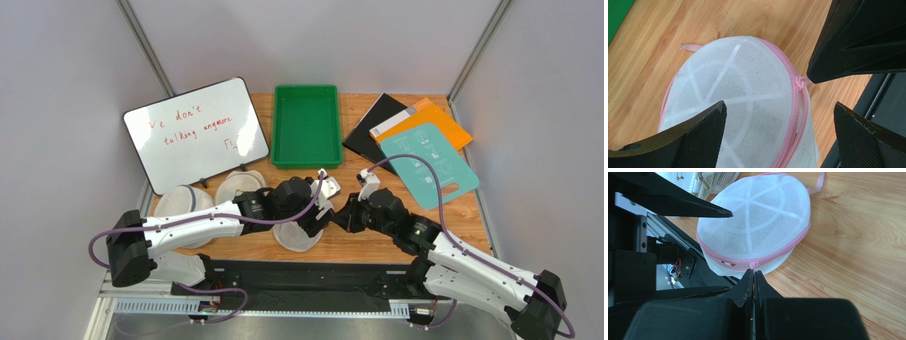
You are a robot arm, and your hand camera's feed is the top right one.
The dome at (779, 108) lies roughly 22 mm from the fingertips.
